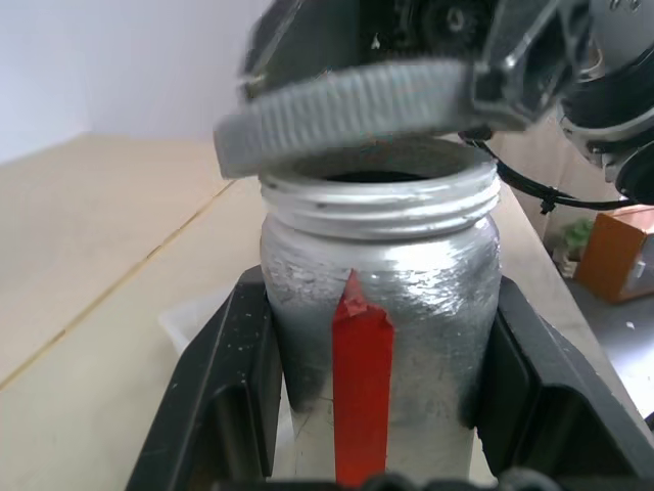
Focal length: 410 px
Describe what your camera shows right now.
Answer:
Black gripper fingers hold a silvery, threaded container with a red strip on its front, and a ridged grey lid is tilted above its open mouth, next to another piece of robotic hardware. Behind it is a pale tabletop with a thin seam running across it. In the background on the right are a cable, a brown box and a bit of greenery.
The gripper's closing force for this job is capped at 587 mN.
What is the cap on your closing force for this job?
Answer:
My closing force is capped at 587 mN.
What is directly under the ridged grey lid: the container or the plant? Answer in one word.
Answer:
Container
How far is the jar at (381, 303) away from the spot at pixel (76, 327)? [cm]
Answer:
~30.9 cm
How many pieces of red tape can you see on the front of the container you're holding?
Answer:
There is one strip of red tape on it.
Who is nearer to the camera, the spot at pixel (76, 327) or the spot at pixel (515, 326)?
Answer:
the spot at pixel (515, 326)
